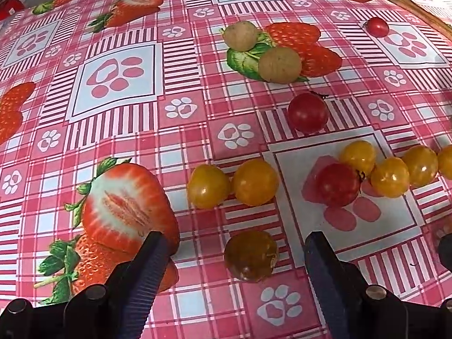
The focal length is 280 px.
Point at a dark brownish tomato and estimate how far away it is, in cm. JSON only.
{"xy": [250, 255], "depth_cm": 11.1}
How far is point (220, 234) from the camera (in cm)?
13.1
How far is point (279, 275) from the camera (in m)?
0.12
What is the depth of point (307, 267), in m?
0.11
